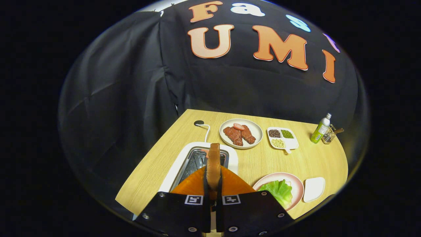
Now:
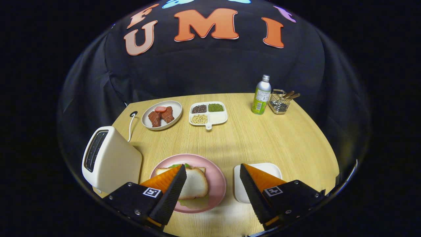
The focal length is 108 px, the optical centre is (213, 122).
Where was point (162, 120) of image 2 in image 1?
[243, 139]
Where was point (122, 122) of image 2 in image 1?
[184, 129]
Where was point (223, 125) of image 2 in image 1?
[294, 150]
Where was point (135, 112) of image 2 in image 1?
[200, 122]
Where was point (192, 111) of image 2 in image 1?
[269, 134]
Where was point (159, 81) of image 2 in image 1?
[225, 94]
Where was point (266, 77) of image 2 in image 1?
[329, 115]
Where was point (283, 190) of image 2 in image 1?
on the gripper
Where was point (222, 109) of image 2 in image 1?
[292, 136]
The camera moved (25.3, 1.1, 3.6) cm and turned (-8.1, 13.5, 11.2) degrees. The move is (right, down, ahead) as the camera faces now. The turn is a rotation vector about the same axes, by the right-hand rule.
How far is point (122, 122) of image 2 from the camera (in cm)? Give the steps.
Same point in image 1: (184, 129)
Lens distortion: too large to triangulate
Depth ≈ 44.7 cm
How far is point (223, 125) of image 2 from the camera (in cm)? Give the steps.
Same point in image 1: (294, 150)
Lens distortion: too large to triangulate
Depth ≈ 42.8 cm
